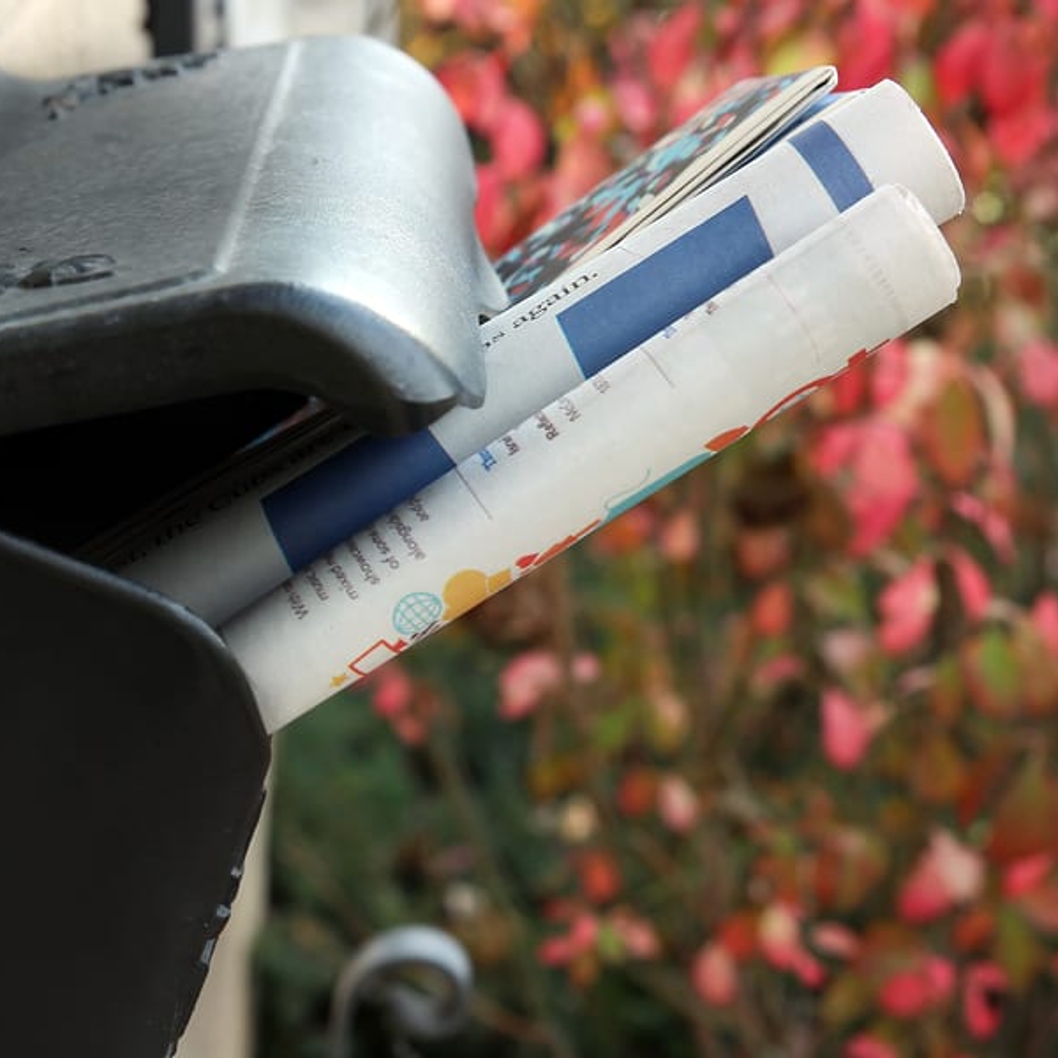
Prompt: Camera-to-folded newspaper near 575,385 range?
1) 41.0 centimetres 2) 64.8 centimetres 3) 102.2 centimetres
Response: 2

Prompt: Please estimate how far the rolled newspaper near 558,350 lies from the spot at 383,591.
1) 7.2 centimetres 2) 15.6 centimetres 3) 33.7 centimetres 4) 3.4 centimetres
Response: 1

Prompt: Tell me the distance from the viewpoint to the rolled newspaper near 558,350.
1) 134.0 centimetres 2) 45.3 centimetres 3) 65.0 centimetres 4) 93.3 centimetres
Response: 3

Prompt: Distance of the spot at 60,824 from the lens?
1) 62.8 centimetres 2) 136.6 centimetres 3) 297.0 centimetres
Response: 1

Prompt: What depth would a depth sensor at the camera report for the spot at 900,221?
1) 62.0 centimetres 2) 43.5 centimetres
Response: 1

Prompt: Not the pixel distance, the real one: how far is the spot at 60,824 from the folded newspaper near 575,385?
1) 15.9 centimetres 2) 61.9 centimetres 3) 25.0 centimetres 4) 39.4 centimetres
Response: 1

